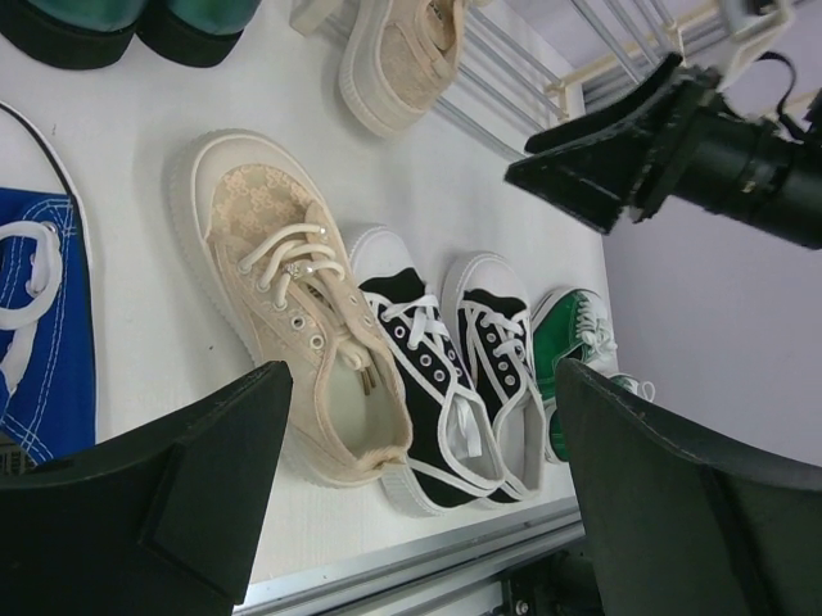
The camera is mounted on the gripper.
Q1. Guess how far the black-and-white sneaker at pixel (486,311) is from the lens. Measure in centimetres. Tell me briefly.
A1. Roughly 46.8 centimetres.

Q2. Check the distance from my fingertips to the glossy dark green dress shoe at pixel (193,32). Measure in centimetres. Tell me briefly.
A2. approx 30.8 centimetres

Q3. left shift needed to align gripper with the black-and-white sneaker at pixel (486,311)? True or false?
A3. False

